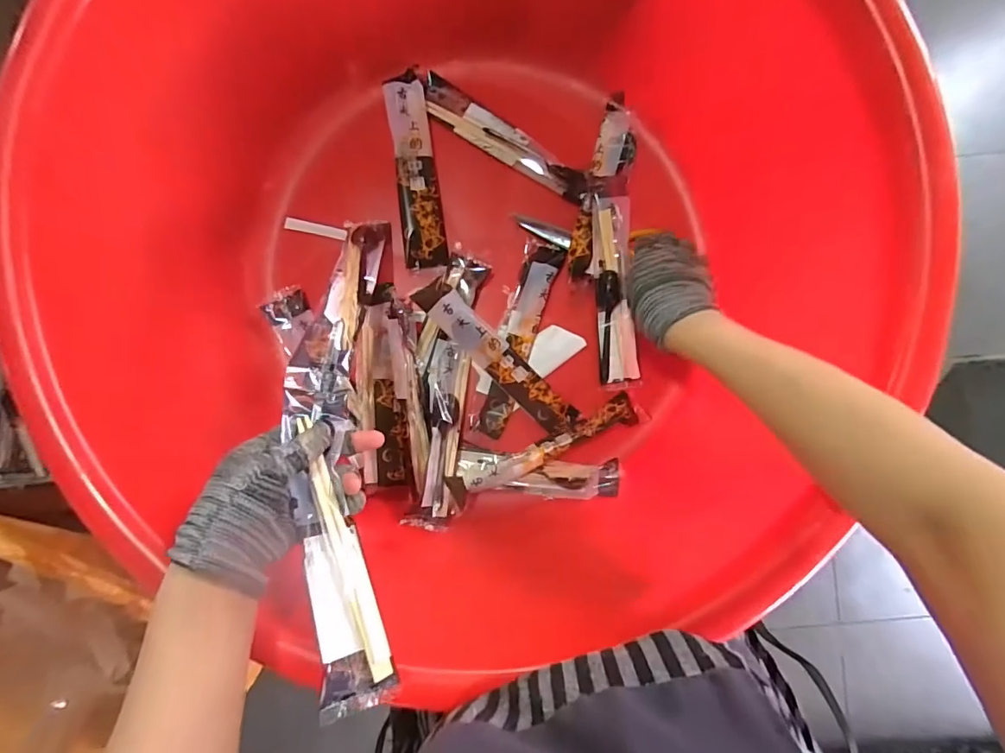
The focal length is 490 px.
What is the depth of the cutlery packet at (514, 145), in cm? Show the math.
Endpoints: (423, 87), (584, 194)
True span ~ 21.8 cm
Span in pixels = sqrt((584 - 423)**2 + (194 - 87)**2) = 193 px
Depth = focal length * true span / span in pixels = 490 * 21.8 / 193 = 55.3 cm
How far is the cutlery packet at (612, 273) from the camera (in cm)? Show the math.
Endpoints: (607, 188), (619, 385)
True span ~ 22.2 cm
Span in pixels = sqrt((619 - 607)**2 + (385 - 188)**2) = 197 px
Depth = focal length * true span / span in pixels = 490 * 22.2 / 197 = 55.2 cm
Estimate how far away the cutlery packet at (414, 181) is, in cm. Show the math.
Endpoints: (403, 73), (428, 269)
True span ~ 22.1 cm
Span in pixels = sqrt((428 - 403)**2 + (269 - 73)**2) = 198 px
Depth = focal length * true span / span in pixels = 490 * 22.1 / 198 = 54.7 cm
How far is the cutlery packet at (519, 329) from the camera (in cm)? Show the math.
Endpoints: (547, 246), (485, 434)
True span ~ 22.2 cm
Span in pixels = sqrt((547 - 485)**2 + (434 - 246)**2) = 198 px
Depth = focal length * true span / span in pixels = 490 * 22.2 / 198 = 54.9 cm
